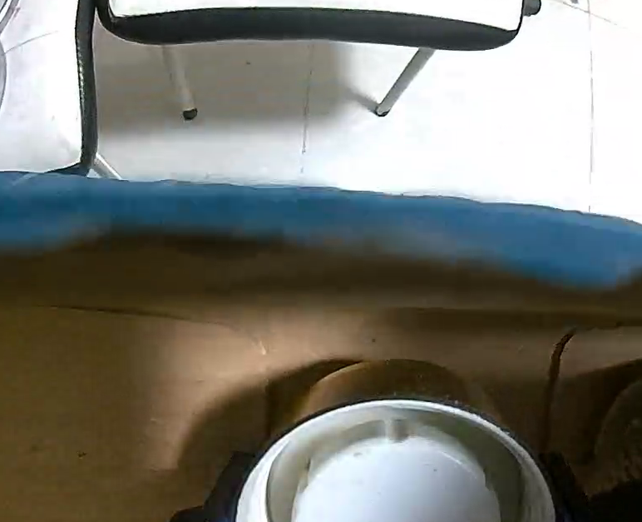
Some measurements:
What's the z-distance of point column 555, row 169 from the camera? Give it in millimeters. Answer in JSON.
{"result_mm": 840}
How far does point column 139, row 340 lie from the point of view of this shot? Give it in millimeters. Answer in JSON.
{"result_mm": 118}
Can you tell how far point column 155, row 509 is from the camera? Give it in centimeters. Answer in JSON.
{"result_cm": 12}
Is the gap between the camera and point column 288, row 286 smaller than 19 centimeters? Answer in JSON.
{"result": true}
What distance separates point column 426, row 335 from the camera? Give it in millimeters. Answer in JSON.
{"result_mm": 128}
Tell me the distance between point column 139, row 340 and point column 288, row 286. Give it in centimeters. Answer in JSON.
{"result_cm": 4}
